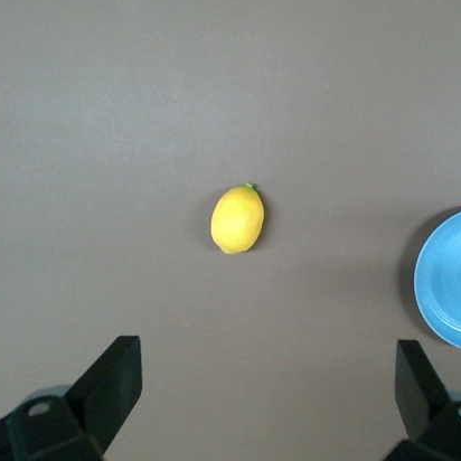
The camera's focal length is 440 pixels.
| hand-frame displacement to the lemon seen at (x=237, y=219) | left: 62 millimetres, up: 3 millimetres, forward: 366 millimetres |
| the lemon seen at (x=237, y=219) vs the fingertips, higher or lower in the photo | higher |
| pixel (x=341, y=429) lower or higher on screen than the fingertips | lower |
